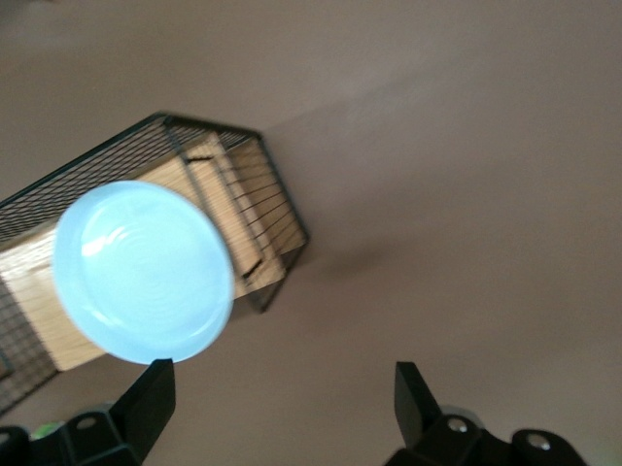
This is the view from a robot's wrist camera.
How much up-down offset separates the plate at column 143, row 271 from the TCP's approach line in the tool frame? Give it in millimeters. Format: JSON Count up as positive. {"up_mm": 12}
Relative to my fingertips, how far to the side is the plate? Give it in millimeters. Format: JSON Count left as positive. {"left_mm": 130}
